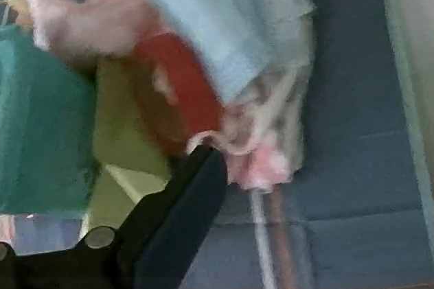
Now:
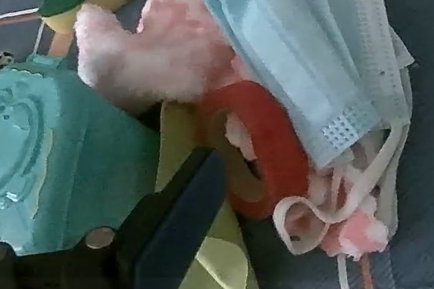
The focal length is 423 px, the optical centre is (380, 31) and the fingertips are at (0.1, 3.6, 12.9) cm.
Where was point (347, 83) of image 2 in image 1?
[242, 27]
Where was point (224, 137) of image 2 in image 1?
[151, 85]
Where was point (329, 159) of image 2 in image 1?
[232, 96]
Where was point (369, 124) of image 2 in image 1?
[261, 63]
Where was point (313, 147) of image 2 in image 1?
[218, 85]
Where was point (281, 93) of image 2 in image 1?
[192, 40]
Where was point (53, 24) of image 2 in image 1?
[15, 4]
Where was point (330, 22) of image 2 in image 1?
out of view
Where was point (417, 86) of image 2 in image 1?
[321, 31]
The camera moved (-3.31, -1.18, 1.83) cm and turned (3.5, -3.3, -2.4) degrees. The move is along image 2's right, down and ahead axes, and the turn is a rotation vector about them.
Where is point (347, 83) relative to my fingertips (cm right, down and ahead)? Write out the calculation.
Match in image 1: (242, 27)
Lens distortion: small
Corrected for the turn = (242, 27) rotated by (-3.5, 3.3, 2.4) degrees = (268, 48)
Disparity in x = 268 − 347 = -79 px
Pixels from centre = 268 − 380 = -112 px
Depth = (focal length × move right − pixels from centre × move ahead) ÷ disparity = (423 × (-3.31) − (-112) × 1.83) ÷ (-79) = (-1400.13 − (-204.96)) ÷ (-79) = -1195.17 ÷ (-79) = 15.1 cm
Right of the camera = (x − centre x) × depth ÷ focal length = (347 − 380) × 15.1 ÷ 423 = -1.2 cm
Down from the camera = (y − centre y) × depth ÷ focal length = (83 − 31) × 15.1 ÷ 423 = 1.9 cm
From the fingertips = (right, down, depth) − fingertips = (-1.2, 1.9, 15.1) − (0.1, 3.6, 12.9) = (-1.3, -1.7, 2.2) cm
Would the fingertips close on that exact spot? no
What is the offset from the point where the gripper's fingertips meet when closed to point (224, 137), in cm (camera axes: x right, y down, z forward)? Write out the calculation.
Match in image 1: (151, 85)
Lens distortion: too large to triangulate
Depth by eye ≈ 16.5 cm
Right of the camera ≈ -6.5 cm
Down from the camera ≈ 4.5 cm
From the fingertips = (right, down, depth) − fingertips = (-6.5, 4.5, 16.5) − (0.1, 3.6, 12.9) = (-6.6, 0.9, 3.6) cm
Would the fingertips close on that exact spot? no
